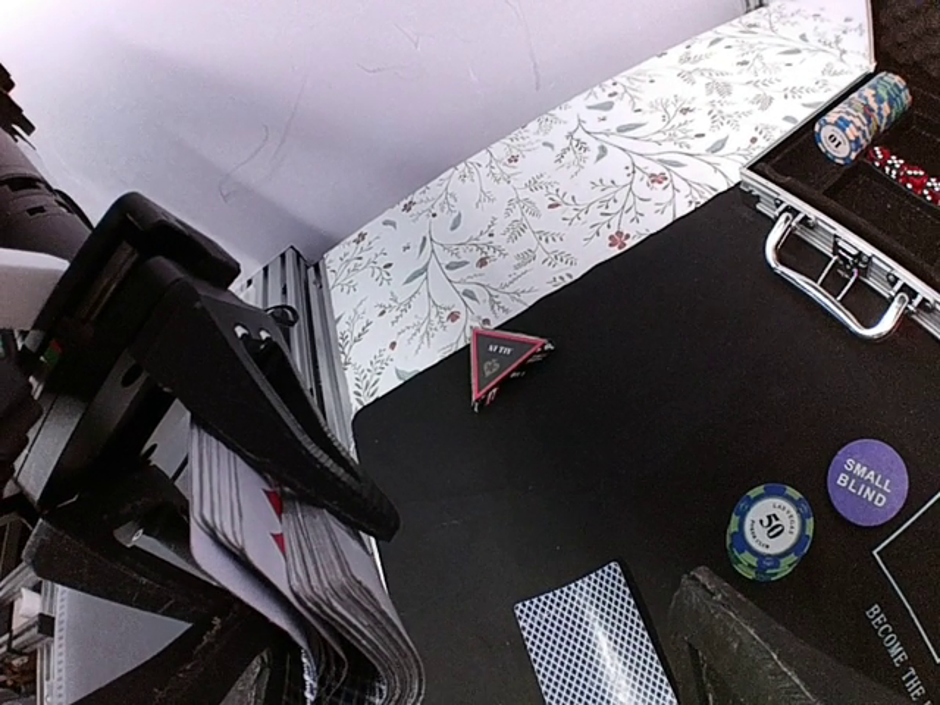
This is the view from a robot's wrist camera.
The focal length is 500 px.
Question: How far should I advance the hand so its fingertips are level with the purple disc? I need it in m. Leave out the unit.
Answer: 0.088

Question: How far forward, along the gripper's axis, is the red triangle marker @ <501, 353> from the tips of the jaws? I need it in m. Leave out the unit.
Answer: 0.245

Question: Am I to the right of the purple disc, meaning I should slide left? Write 1 for yes and 0 for no.
Answer: 0

Question: If the gripper were to line up with the red triangle marker @ <501, 353>, would it shift left or right?
Answer: right

